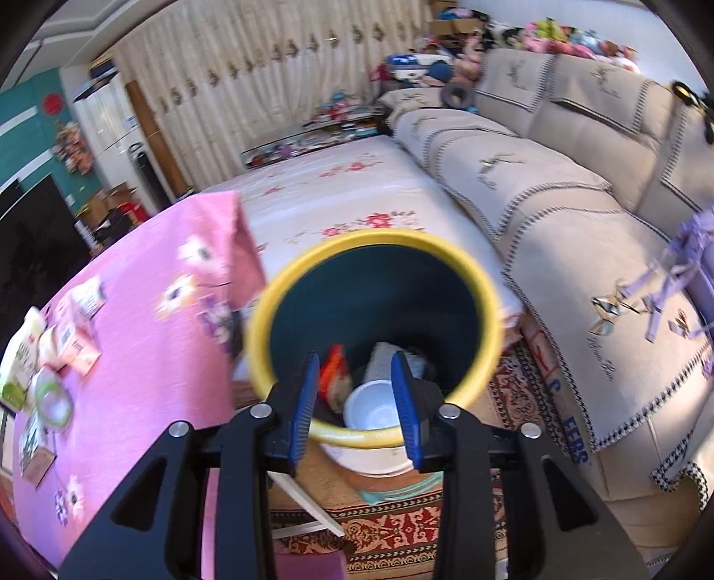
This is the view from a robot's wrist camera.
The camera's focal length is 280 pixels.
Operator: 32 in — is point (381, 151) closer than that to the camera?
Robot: no
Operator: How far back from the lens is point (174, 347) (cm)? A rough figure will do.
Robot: It's about 21 cm away.
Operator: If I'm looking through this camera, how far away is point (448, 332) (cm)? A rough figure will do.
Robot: Roughly 32 cm.
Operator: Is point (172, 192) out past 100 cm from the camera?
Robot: yes
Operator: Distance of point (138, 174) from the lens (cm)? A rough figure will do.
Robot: That's 179 cm.
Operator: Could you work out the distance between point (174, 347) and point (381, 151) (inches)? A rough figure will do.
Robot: They're about 79 in apart.
